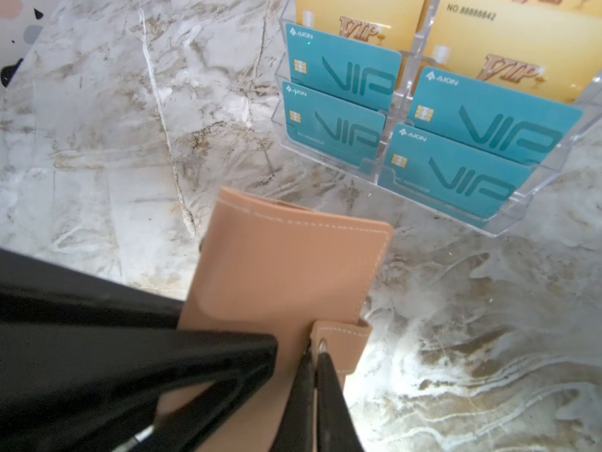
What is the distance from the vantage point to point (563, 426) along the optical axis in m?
0.153

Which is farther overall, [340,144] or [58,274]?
[340,144]

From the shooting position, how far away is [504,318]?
6.76 inches

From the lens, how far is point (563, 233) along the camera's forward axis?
0.560 feet

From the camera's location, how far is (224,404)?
0.074m

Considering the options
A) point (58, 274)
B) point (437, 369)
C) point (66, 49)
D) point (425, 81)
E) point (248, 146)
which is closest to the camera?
point (58, 274)

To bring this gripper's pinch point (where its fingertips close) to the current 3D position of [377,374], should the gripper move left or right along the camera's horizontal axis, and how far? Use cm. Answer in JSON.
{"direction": "right", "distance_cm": 5.3}

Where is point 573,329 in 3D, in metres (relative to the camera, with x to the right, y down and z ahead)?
(0.186, 0.066, 0.159)

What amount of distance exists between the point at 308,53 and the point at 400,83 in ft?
0.231

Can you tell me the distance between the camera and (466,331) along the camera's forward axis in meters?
0.177

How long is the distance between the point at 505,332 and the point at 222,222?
207mm

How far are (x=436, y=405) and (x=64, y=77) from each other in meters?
0.532

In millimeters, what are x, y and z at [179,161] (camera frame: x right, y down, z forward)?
(-126, -63, 274)

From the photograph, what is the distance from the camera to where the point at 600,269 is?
0.161 metres

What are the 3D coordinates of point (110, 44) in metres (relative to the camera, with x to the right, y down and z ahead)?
(-0.242, -0.217, 0.338)

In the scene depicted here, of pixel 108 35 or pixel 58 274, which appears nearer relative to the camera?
pixel 58 274

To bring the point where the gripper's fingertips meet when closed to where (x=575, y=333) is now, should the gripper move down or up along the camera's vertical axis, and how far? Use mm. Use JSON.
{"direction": "down", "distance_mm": 19}

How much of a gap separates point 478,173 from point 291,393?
166mm

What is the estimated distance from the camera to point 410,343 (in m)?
0.185

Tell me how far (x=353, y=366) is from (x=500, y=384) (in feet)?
0.456

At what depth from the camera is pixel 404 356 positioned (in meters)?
0.185

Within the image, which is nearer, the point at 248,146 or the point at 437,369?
the point at 437,369

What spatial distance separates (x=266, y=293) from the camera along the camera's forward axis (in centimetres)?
7.6

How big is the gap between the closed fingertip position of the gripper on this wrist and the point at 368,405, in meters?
0.126

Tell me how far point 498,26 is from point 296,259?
15.9 cm

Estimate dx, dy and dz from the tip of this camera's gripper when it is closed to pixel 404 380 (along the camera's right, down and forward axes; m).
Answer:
(0.071, 0.056, 0.087)

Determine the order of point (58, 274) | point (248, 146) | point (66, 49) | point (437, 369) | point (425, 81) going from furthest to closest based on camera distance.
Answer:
point (66, 49)
point (248, 146)
point (437, 369)
point (425, 81)
point (58, 274)
